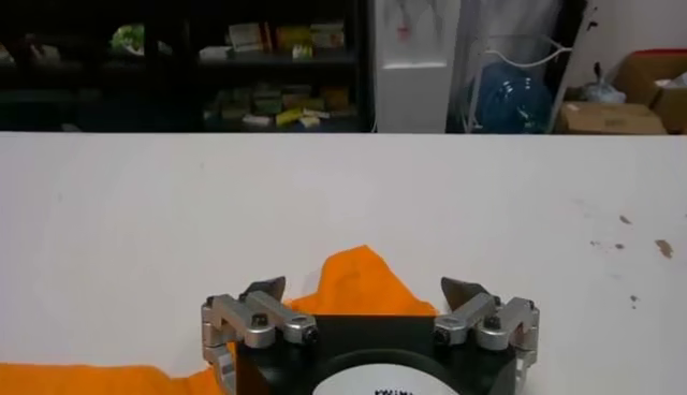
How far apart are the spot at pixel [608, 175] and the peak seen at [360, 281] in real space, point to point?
Roughly 24.5 centimeters
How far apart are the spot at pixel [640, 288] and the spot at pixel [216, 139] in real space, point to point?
Roughly 40.7 centimeters
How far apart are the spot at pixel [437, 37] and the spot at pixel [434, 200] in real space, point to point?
Roughly 118.4 centimeters
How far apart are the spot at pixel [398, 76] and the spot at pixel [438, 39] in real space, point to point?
Roughly 19.4 centimeters
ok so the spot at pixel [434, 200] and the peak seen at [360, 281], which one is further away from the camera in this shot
The spot at pixel [434, 200]
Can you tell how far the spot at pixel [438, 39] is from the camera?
Roughly 129.6 centimeters
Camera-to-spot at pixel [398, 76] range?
Roughly 137.8 centimeters
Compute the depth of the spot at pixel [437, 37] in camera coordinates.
Roughly 129.1 centimeters
